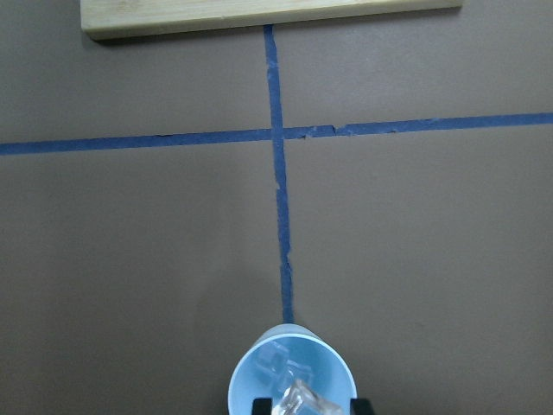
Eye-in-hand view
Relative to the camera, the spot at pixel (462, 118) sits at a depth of 340 mm.
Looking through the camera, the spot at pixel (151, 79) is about 342 mm away.
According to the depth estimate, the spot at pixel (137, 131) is 338 mm from the camera.
